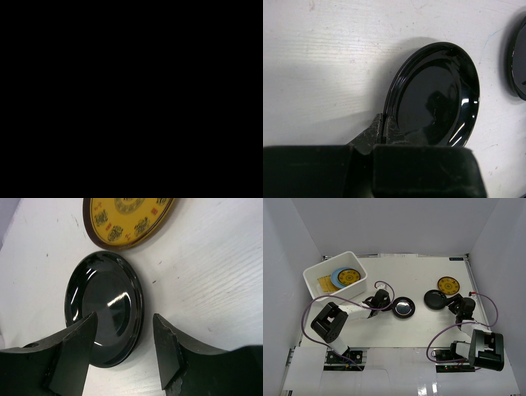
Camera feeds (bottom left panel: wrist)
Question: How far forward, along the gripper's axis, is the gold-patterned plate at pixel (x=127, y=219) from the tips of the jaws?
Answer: ~124 mm

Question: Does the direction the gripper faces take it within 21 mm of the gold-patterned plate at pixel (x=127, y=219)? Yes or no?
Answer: no

